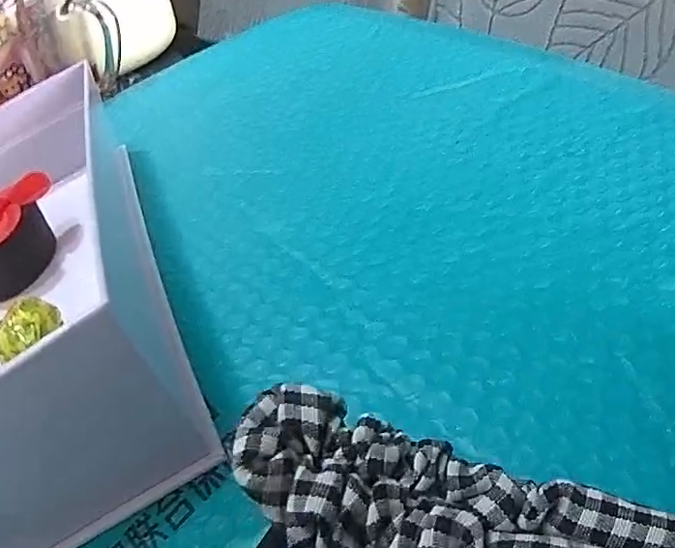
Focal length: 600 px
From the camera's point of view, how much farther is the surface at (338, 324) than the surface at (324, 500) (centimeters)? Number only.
8

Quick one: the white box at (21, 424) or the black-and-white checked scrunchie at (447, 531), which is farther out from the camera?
white box

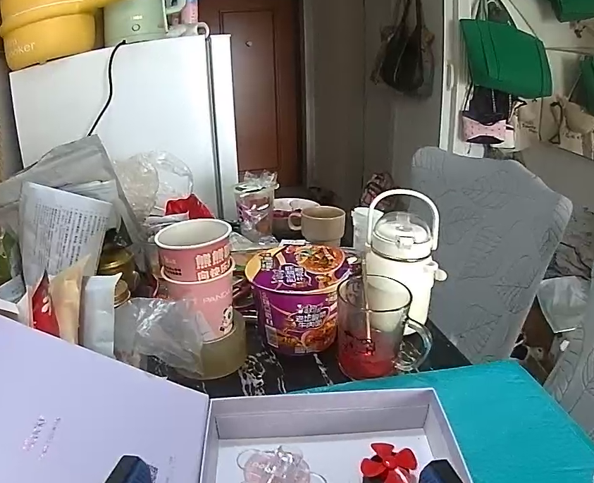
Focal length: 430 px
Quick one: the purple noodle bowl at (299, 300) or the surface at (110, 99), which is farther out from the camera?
surface at (110, 99)

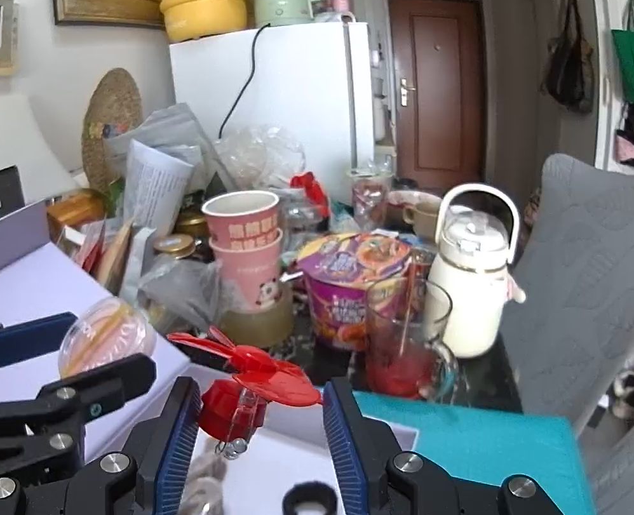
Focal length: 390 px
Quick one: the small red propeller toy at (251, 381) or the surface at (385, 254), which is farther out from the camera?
surface at (385, 254)

